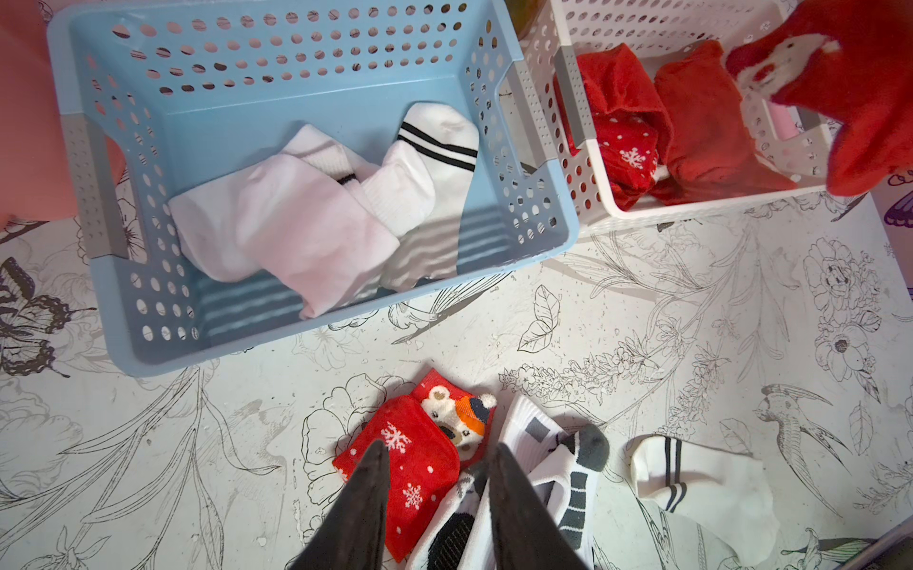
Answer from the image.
Prompt: Is the claim 'the red snowflaked sock at [714, 167] is not on the right side of the photo' correct?
Response: No

Prompt: If you cut the picture in two and binned the half with the part of the blue basket at [201, 81], which half, right or left, did you bin?
Response: Left

